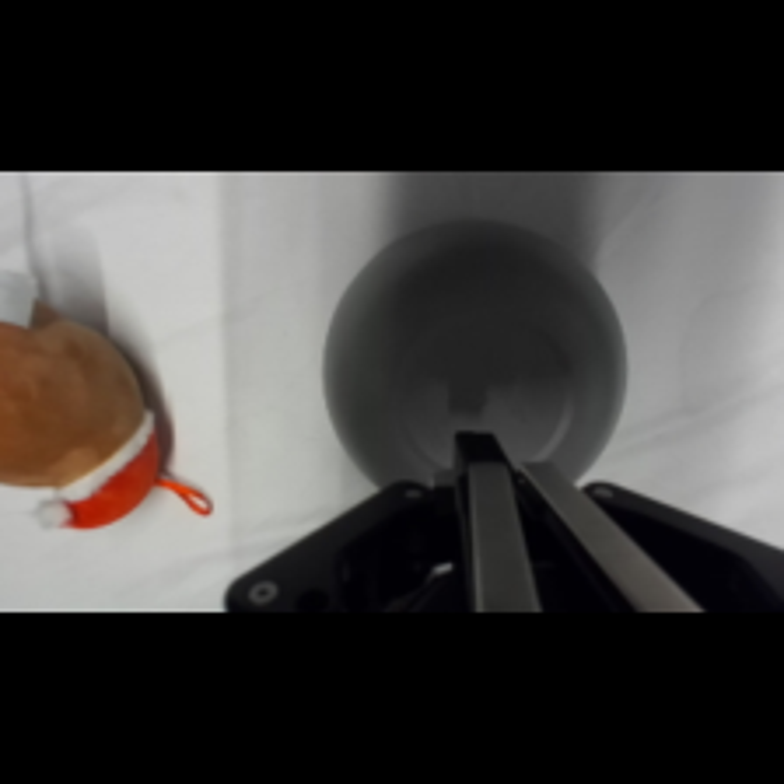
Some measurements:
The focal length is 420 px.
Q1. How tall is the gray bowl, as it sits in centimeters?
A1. About 6.1cm.

